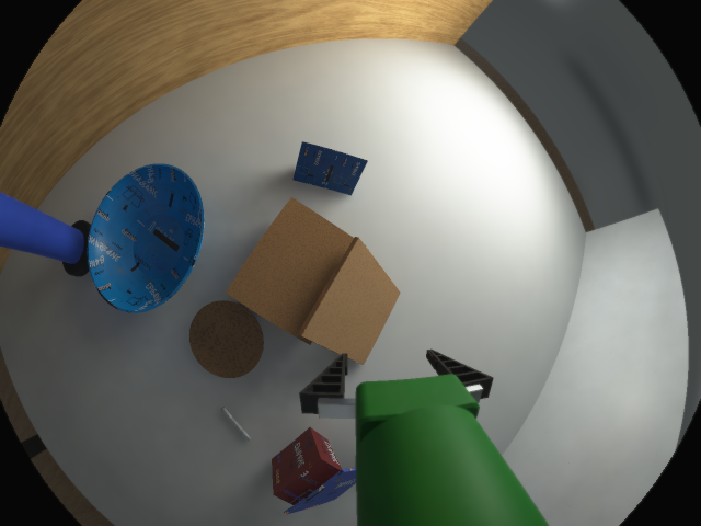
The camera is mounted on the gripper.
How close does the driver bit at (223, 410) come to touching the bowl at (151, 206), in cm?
15.6
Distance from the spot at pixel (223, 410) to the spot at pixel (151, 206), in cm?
29.6
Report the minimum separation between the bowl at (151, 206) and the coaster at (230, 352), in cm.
4.7
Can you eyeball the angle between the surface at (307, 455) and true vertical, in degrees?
0
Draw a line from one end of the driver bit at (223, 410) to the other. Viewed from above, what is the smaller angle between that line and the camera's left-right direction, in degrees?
57
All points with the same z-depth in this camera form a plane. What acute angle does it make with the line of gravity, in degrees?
70
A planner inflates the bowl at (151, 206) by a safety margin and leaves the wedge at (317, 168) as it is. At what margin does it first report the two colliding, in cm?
14.0
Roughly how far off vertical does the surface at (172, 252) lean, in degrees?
90
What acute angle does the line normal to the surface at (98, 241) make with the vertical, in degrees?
62
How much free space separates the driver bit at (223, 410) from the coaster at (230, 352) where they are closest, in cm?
4.4
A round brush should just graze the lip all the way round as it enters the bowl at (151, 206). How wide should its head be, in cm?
18.0
